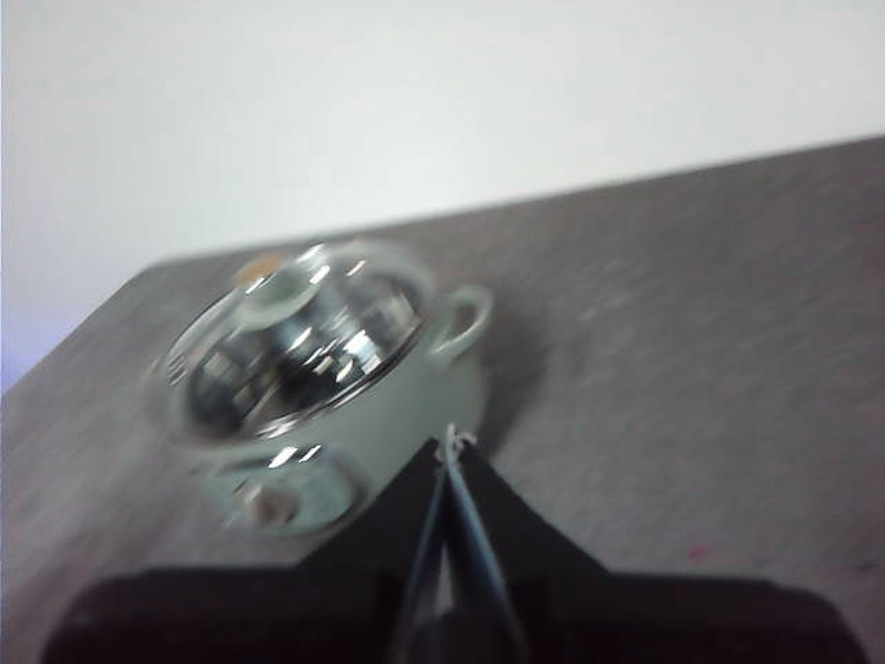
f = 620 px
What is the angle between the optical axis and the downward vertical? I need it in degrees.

55

